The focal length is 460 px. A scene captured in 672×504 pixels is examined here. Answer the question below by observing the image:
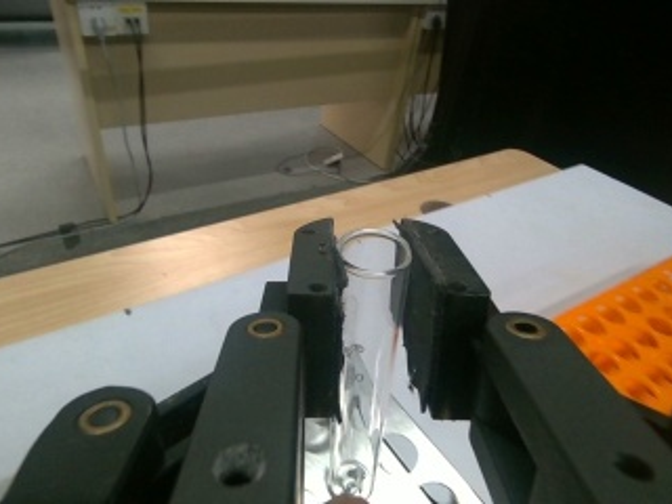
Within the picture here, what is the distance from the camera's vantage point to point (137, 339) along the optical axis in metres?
0.304

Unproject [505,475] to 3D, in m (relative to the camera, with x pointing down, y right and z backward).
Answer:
(0.034, 0.025, -0.069)

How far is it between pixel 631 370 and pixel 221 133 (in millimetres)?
2159

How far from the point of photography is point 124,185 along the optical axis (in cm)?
169.4

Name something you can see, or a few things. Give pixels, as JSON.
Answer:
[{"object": "glass tube", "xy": [364, 347]}]

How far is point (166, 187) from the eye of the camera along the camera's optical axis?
1.742 metres

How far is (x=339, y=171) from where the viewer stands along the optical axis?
78.53 inches

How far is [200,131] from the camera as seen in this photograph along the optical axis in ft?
7.183

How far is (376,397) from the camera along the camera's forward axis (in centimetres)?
10.2

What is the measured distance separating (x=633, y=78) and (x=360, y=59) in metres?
0.914

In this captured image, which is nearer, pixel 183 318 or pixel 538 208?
pixel 183 318

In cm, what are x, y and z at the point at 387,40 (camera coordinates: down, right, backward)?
(-79.5, 19.2, -171.9)

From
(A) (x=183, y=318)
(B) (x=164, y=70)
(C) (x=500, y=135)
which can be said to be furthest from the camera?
(C) (x=500, y=135)

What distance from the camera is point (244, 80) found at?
1517mm

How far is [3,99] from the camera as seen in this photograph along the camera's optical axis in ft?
7.559

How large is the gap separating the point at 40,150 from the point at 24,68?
49.76 inches

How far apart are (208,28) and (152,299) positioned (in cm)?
124.5

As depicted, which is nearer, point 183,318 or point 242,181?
point 183,318
